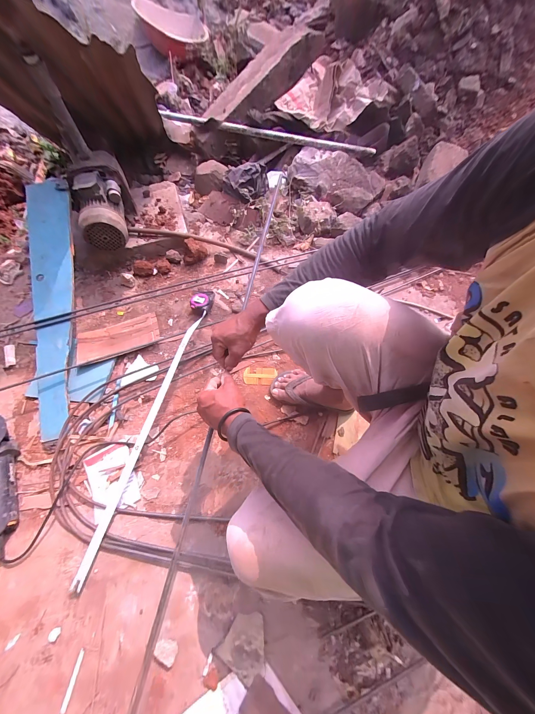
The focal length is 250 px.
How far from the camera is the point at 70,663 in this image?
1.617 feet

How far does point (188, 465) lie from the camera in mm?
653

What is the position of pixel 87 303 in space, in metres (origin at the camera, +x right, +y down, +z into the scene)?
(-0.647, -0.193, 0.883)

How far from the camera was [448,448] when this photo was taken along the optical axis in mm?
248

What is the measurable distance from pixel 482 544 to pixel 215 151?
146.9 centimetres

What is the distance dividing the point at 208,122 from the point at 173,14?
1037 mm

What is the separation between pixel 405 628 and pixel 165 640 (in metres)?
0.58

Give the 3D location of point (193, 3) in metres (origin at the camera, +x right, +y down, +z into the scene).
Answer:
(-0.434, -2.073, 1.444)

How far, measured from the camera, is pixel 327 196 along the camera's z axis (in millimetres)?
994

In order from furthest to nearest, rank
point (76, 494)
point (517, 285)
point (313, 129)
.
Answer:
point (313, 129) > point (76, 494) > point (517, 285)

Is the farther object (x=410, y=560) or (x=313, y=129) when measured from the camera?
(x=313, y=129)

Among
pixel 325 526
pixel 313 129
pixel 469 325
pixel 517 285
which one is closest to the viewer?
pixel 517 285

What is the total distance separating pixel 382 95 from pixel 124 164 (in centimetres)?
110.2

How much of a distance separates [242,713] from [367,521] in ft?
1.85

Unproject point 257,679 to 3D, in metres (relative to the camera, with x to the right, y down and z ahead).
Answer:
(-0.020, 0.633, 0.483)

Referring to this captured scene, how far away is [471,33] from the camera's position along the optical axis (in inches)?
35.47

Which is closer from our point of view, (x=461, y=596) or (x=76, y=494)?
(x=461, y=596)

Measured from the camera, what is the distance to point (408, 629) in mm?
184

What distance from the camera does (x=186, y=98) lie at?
4.491ft

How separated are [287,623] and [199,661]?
0.610 feet

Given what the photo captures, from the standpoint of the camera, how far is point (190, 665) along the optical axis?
0.49 meters

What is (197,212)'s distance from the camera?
103.6 cm
